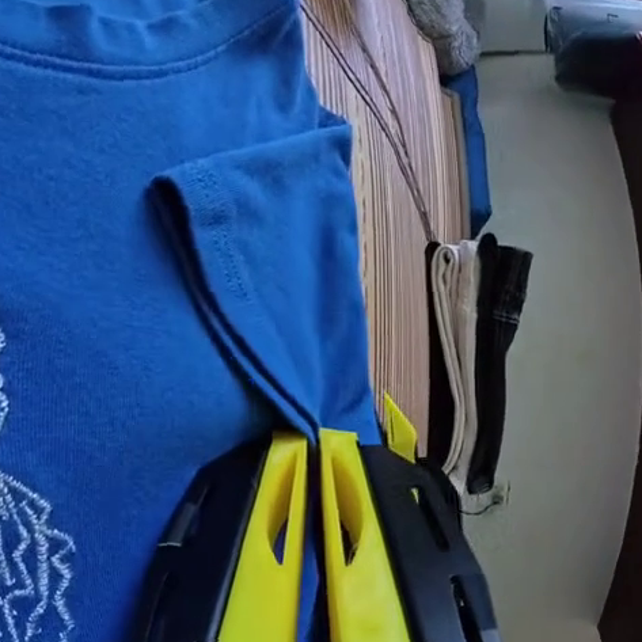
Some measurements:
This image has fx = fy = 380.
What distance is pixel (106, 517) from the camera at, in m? 0.113 m
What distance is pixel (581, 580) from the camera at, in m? 1.427 m
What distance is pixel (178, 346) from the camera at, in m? 0.158 m
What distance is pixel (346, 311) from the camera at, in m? 0.285 m
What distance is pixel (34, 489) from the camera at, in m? 0.091 m
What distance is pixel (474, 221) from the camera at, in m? 1.556 m
